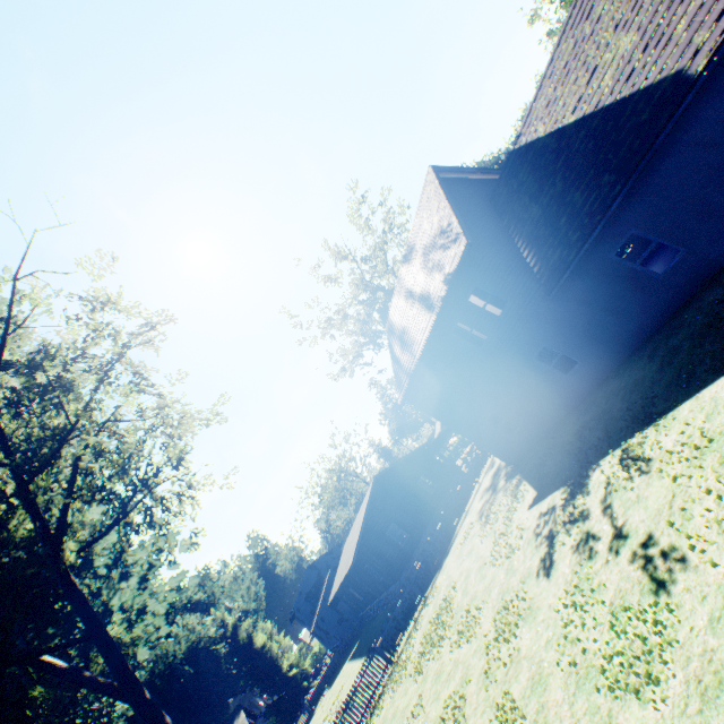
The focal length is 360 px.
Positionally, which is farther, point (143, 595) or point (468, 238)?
point (143, 595)

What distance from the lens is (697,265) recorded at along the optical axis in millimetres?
10453

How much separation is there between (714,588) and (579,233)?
10.2m

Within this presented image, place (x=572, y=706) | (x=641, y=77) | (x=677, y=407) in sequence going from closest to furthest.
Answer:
1. (x=572, y=706)
2. (x=677, y=407)
3. (x=641, y=77)

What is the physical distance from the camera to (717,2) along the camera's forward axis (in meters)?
7.94

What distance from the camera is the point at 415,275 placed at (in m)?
19.7

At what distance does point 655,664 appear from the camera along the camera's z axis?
5.04 m

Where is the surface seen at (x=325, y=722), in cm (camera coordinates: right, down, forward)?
(-279, 2732, 2745)

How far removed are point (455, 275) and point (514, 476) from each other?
10395 millimetres

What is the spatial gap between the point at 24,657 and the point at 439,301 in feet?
55.8

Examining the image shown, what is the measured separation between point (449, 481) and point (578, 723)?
2668 cm

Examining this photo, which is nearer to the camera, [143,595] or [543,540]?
[543,540]

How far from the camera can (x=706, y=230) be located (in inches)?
391

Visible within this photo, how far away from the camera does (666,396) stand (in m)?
8.91

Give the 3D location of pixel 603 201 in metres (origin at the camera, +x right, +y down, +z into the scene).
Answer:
(7.20, -4.77, 10.79)

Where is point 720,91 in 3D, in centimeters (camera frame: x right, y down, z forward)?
(832, -630, 841)

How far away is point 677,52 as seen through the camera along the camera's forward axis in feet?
28.8

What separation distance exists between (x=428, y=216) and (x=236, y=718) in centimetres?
4600

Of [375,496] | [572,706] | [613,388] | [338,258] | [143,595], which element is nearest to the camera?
[572,706]

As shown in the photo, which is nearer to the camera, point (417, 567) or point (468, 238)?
point (468, 238)

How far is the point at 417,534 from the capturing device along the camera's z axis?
28.3 metres

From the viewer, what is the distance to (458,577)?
54.6ft

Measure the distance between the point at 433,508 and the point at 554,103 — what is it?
27189mm
